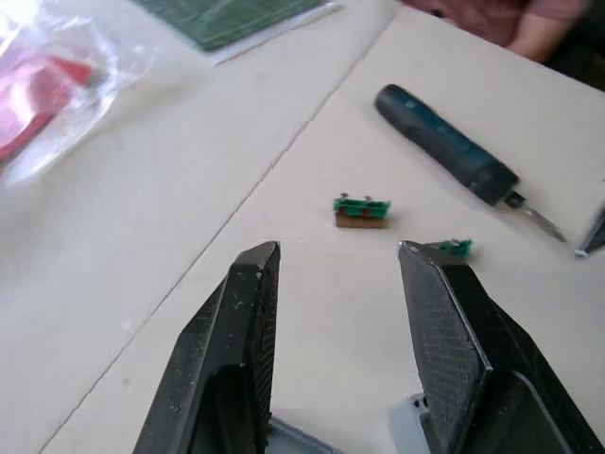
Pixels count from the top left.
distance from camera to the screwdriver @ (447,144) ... 36.2 centimetres.
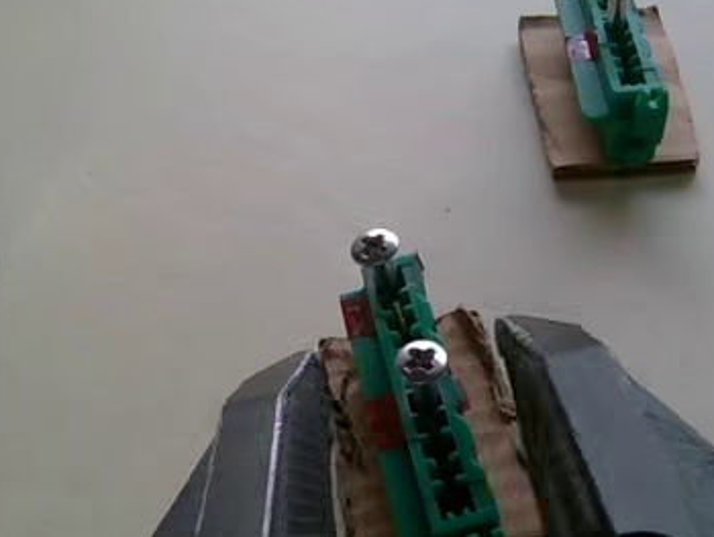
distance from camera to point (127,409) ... 12.0 centimetres.
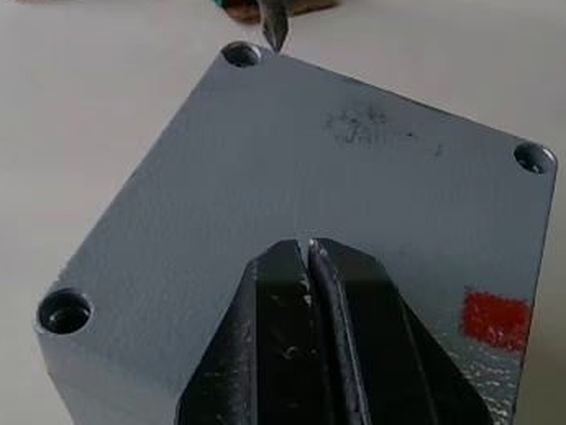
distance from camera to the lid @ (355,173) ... 12.1 centimetres.
